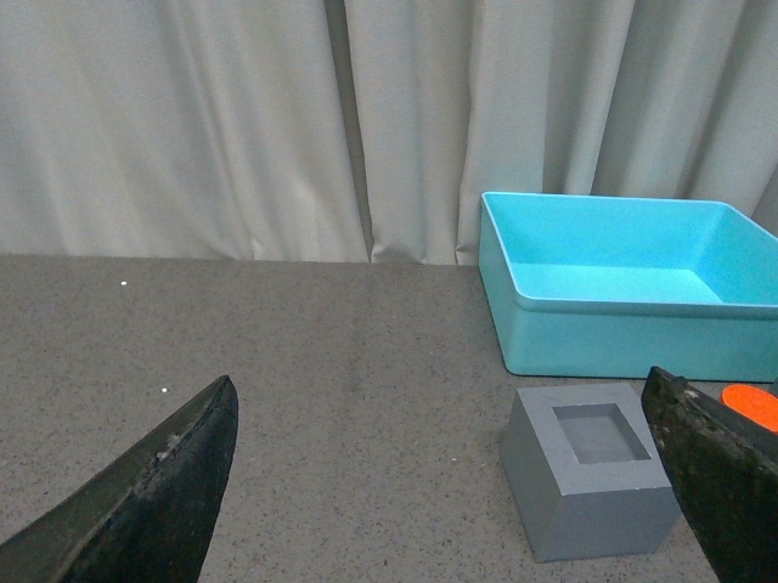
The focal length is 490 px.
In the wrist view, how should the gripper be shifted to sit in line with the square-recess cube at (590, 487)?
Needs 11.3 cm right and 17.9 cm down to point at the square-recess cube at (590, 487).

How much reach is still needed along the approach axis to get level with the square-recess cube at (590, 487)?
11.7 cm along the approach axis.

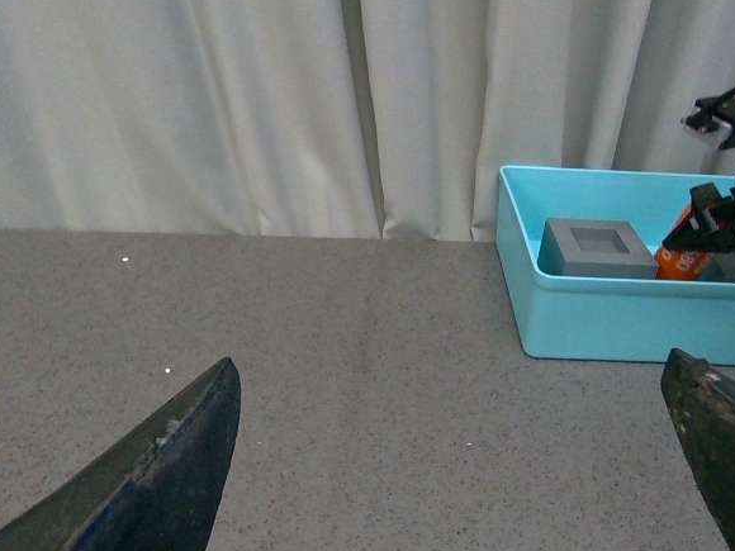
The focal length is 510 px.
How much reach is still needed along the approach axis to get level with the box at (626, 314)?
29.0 cm along the approach axis.

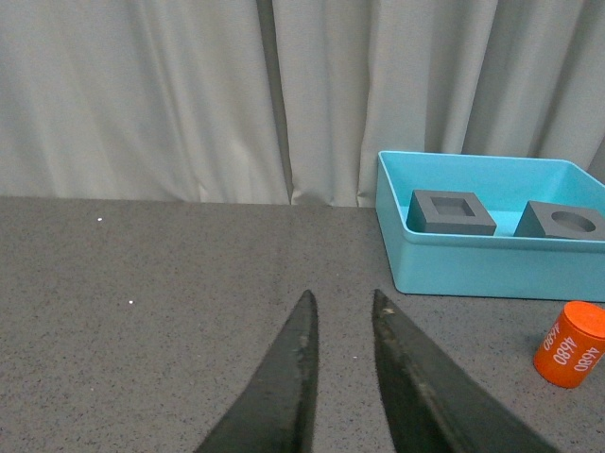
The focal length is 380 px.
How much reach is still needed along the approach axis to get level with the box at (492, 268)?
29.1 cm along the approach axis.

